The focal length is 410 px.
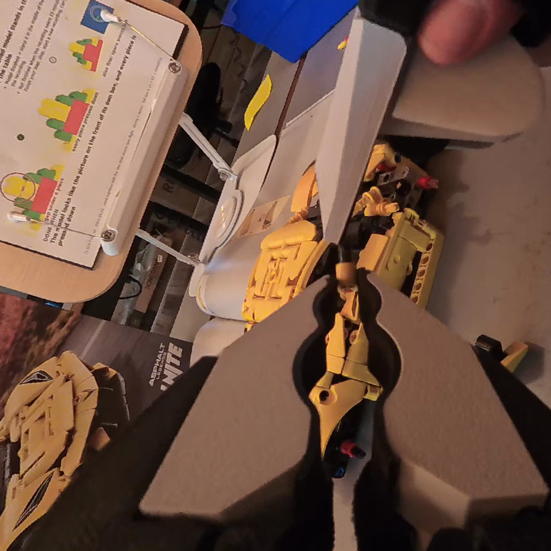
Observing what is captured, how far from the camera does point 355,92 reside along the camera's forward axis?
0.381 ft

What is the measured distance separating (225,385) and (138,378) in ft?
1.44

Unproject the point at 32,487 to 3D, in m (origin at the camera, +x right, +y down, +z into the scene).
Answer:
(-0.224, 0.209, 0.435)

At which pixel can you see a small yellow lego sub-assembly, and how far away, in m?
[354, 355], 0.200 m

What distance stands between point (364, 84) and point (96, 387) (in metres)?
0.45

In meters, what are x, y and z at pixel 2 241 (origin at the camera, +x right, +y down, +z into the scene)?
(-0.251, -0.028, 0.467)

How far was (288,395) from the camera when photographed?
83 mm

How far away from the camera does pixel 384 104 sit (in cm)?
11.5

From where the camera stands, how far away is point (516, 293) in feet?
0.57

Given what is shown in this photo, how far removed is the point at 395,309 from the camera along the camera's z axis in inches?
4.20

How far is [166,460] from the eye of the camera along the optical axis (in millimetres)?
73

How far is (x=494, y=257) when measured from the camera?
7.58 inches

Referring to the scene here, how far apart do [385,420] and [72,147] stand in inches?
19.10

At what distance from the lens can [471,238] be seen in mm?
211
